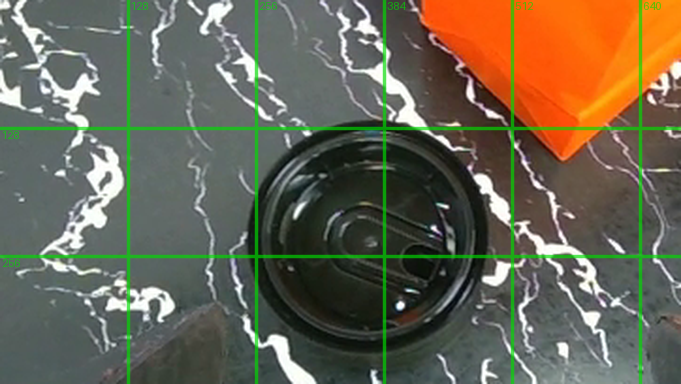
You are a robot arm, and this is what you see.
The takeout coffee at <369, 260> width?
Something like 8.9 cm.
